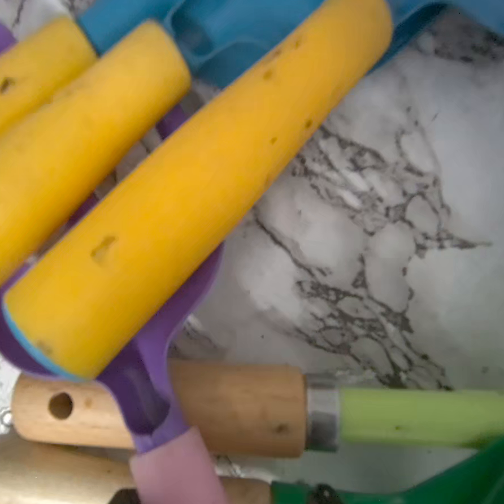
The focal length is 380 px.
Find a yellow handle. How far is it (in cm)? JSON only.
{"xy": [83, 301], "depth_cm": 6.9}
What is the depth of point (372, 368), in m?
0.125
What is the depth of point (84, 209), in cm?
9.0
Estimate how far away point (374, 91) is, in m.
0.118
